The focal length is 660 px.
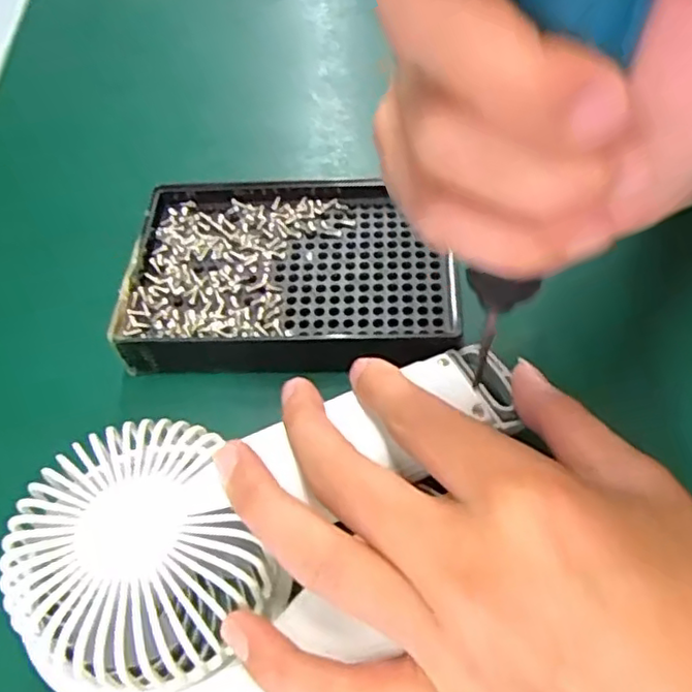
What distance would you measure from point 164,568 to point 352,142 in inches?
9.57

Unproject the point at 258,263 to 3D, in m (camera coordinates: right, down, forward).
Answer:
(-0.038, -0.036, 0.289)

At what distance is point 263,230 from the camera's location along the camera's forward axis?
11.77 inches

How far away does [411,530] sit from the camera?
0.173 meters

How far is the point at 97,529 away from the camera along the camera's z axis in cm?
19.8

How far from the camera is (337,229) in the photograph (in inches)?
11.70

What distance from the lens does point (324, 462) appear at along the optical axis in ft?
0.616

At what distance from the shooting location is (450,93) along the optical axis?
12.6 centimetres

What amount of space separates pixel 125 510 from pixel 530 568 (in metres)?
0.119

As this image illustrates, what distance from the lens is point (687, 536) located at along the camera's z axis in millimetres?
174

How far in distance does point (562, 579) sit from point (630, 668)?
0.025 meters

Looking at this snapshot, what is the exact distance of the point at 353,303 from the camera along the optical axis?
0.276 metres

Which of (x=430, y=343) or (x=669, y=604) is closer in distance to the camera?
(x=669, y=604)

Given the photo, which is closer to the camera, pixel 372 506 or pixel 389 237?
pixel 372 506

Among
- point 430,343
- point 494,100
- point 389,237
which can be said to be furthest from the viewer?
point 389,237

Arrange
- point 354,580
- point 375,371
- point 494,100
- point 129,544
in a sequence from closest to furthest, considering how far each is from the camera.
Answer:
1. point 494,100
2. point 354,580
3. point 129,544
4. point 375,371

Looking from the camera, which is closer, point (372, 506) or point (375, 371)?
point (372, 506)

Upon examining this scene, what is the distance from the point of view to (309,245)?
0.293 metres

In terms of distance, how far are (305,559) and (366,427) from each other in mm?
64

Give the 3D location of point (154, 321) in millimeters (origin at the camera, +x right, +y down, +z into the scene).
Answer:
(-79, -10, 274)

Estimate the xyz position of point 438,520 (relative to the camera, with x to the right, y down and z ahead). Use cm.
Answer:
(2.4, 4.5, 17.2)

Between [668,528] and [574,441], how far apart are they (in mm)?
42

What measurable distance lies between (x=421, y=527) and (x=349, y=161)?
0.741ft
